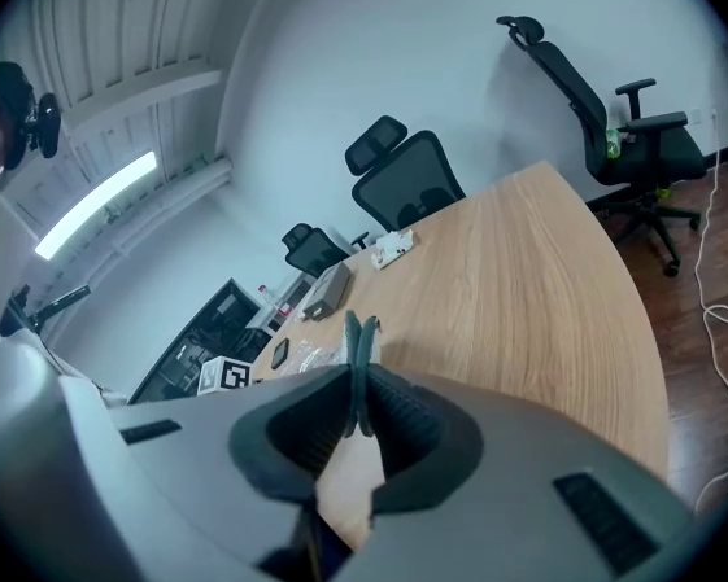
Q1. I want to know how far pixel (470, 196) is from the camera.
A1. 52.9 centimeters.

Q2. What is the true 3D distance from pixel (533, 235) to pixel (470, 196)?
A2. 33.5 centimeters.

Q3. What distance is pixel (533, 235) from the camera at?
A3. 26.6 centimeters.

Q4. I need to know which of pixel (312, 221) and pixel (502, 134) is farther from the camera.
A4. Pixel (312, 221).

Q5. Checking: how far is pixel (479, 162) from my camera right now?
A5. 100.4 centimeters.

